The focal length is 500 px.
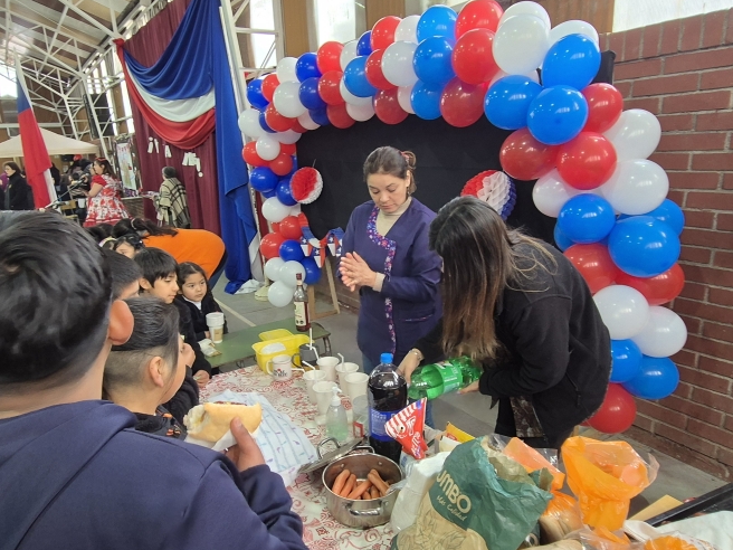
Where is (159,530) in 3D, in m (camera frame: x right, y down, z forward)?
(-0.22, 0.27, 0.51)

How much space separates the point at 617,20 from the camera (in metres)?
2.65

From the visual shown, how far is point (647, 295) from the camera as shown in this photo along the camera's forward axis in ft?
7.43

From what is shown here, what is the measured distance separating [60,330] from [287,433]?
3.70 ft

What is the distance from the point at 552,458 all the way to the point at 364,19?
3960mm

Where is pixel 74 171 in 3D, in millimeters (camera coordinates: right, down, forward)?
(-6909, -2432, 11568)

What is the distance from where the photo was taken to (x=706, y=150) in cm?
230

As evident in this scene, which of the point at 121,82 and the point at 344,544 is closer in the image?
the point at 344,544

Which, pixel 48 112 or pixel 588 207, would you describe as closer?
pixel 588 207

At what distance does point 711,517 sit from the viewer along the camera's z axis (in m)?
1.08

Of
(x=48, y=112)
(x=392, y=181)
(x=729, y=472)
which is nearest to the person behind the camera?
(x=392, y=181)

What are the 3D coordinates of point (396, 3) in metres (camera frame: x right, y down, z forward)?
(0.22, -2.06, 3.86)

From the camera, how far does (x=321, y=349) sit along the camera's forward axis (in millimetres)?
2864

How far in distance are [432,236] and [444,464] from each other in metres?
0.64

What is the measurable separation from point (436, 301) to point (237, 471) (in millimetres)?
1549

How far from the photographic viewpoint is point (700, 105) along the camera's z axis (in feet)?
7.47

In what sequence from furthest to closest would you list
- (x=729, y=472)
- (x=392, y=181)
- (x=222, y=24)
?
(x=222, y=24) > (x=729, y=472) > (x=392, y=181)

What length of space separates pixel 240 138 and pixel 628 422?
4471 mm

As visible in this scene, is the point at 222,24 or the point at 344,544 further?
the point at 222,24

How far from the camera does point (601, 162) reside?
83.1 inches

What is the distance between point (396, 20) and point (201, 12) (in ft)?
11.2

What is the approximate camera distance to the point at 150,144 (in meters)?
8.69

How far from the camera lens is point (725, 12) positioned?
83.7 inches
